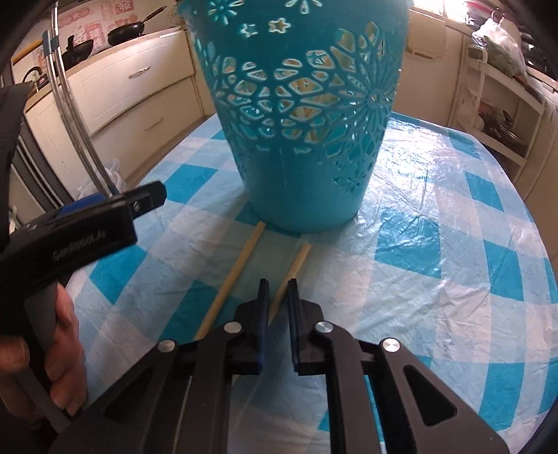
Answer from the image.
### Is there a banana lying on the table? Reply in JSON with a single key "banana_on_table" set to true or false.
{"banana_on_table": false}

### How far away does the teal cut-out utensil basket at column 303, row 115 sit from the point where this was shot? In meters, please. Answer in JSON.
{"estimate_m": 0.079}

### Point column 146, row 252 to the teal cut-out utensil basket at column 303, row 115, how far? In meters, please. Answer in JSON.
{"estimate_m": 0.158}

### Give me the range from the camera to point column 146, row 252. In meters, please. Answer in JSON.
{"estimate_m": 0.155}

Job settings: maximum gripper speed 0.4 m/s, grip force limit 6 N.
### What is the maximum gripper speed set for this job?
The maximum gripper speed is set to 0.4 m/s.

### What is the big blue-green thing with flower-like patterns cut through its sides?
It is a teal container with a decorative cut-out pattern, standing on the table.

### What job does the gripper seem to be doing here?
It seems to be picking up the thin wooden sticks lying on the table.

